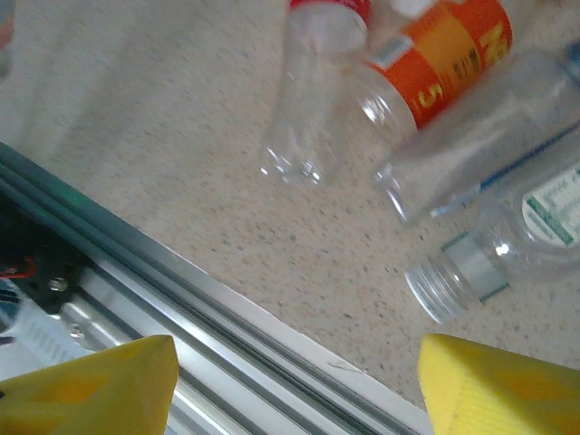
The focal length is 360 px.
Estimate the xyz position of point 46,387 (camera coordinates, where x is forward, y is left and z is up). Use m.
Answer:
(0.066, 0.046, -0.031)

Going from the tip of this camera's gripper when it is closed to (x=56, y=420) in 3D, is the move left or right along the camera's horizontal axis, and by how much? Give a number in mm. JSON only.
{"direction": "left", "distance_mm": 39}

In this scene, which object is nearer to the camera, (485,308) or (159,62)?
(485,308)

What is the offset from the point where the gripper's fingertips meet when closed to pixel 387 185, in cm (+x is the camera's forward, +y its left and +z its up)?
(12.3, -5.7, 5.6)

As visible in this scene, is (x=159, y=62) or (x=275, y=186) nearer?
(x=275, y=186)

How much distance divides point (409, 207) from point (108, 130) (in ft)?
1.038

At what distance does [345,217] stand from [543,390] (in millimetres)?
208

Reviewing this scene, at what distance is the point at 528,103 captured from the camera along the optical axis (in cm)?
21.5

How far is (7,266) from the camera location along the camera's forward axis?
1.132 feet

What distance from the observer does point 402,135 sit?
23.0cm

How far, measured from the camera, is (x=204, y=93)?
0.332 m

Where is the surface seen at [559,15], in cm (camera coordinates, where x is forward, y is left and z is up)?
(23.8, -18.2, 13.9)

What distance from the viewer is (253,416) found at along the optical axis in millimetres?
279

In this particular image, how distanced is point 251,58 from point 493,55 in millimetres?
196

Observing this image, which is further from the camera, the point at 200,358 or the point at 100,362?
the point at 200,358

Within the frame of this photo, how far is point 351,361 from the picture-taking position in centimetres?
25.8

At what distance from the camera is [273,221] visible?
11.52 inches

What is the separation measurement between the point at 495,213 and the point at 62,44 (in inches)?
18.94

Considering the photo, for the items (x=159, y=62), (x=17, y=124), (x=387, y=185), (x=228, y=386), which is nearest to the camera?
(x=387, y=185)

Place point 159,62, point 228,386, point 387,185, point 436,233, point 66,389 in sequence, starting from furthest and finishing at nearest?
point 159,62 > point 228,386 > point 436,233 > point 387,185 > point 66,389

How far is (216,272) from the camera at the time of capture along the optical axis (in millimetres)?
305

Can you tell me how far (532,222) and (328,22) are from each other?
0.583 ft

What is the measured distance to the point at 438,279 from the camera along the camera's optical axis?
0.690ft

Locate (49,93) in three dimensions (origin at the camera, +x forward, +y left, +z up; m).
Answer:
(0.408, 0.282, 0.148)

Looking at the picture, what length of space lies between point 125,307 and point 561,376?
0.343 meters

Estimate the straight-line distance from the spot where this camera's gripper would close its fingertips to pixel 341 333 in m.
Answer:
0.180

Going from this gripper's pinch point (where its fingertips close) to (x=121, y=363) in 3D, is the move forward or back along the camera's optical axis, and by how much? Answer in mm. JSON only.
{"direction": "back", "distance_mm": 20}
